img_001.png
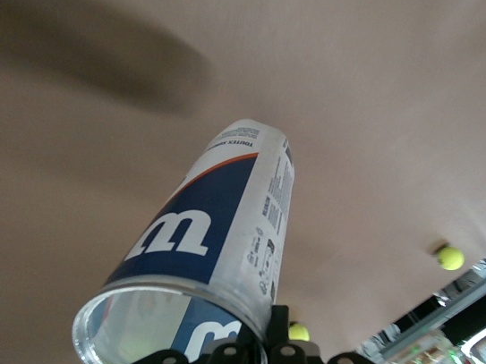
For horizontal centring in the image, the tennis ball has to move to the left.
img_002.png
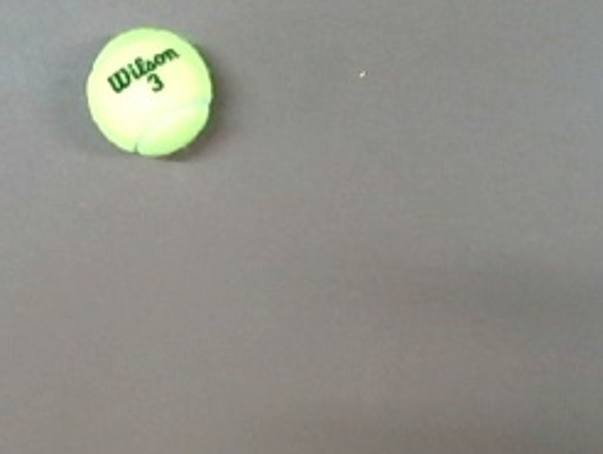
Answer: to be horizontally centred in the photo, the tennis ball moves right.
